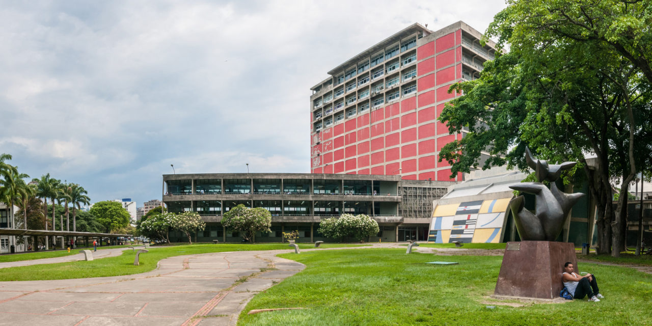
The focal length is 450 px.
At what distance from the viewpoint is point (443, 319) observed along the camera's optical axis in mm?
8031

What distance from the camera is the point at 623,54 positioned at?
776 inches

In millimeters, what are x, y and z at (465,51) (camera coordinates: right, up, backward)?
(24465, 19546, -78188)

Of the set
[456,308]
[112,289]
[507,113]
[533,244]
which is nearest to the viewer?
[456,308]

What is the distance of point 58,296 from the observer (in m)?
11.3

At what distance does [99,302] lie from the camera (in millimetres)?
10539

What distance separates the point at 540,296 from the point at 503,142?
1882cm

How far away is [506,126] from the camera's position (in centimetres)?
2680

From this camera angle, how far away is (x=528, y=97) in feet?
76.7

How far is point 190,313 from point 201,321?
896 mm

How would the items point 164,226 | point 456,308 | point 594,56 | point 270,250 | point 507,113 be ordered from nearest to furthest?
point 456,308, point 594,56, point 507,113, point 270,250, point 164,226

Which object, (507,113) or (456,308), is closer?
(456,308)

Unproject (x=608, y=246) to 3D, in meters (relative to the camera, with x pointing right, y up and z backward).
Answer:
(17.33, -5.10, -27.27)

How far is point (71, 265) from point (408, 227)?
63.1 meters

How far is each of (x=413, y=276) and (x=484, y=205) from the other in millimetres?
37327

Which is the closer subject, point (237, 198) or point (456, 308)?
point (456, 308)

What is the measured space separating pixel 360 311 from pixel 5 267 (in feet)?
69.0

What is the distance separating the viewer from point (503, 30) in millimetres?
21000

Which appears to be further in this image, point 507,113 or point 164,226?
point 164,226

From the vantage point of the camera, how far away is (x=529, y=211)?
11812 mm

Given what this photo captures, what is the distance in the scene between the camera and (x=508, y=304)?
9750mm

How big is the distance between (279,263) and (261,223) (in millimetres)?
37592

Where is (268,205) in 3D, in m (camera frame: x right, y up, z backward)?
(-9.53, -7.08, -74.06)
